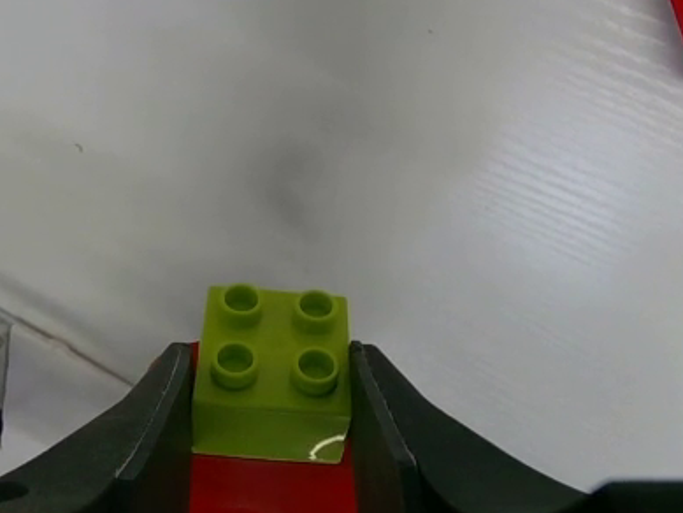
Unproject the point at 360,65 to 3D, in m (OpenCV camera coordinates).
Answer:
(0.007, -0.070, 0.255)

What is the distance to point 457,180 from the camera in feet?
0.874

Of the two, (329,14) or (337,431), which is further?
(329,14)

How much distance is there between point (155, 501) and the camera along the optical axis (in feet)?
0.286

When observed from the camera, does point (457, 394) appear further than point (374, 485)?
Yes

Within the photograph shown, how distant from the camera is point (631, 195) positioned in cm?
25.0

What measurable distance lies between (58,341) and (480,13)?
296 millimetres

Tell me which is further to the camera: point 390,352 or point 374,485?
point 390,352

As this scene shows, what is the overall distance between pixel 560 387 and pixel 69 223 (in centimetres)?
24.6

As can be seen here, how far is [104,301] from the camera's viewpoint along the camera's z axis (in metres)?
0.363

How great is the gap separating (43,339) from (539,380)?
0.902ft

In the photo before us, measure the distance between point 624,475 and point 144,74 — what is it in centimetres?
27.2

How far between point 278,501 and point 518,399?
0.596 feet

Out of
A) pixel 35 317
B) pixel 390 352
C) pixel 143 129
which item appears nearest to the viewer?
pixel 143 129

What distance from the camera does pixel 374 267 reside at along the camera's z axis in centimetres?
29.9

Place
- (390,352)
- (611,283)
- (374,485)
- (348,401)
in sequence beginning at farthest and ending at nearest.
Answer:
(390,352), (611,283), (348,401), (374,485)

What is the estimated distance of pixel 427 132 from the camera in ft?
0.854

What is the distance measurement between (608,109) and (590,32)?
0.027 m

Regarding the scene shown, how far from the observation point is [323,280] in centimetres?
31.1

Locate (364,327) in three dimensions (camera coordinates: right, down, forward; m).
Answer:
(0.010, 0.032, 0.318)

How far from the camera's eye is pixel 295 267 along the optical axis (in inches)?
12.27

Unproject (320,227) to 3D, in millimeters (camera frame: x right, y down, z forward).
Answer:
(-10, -12, 297)

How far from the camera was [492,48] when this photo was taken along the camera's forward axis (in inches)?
9.36
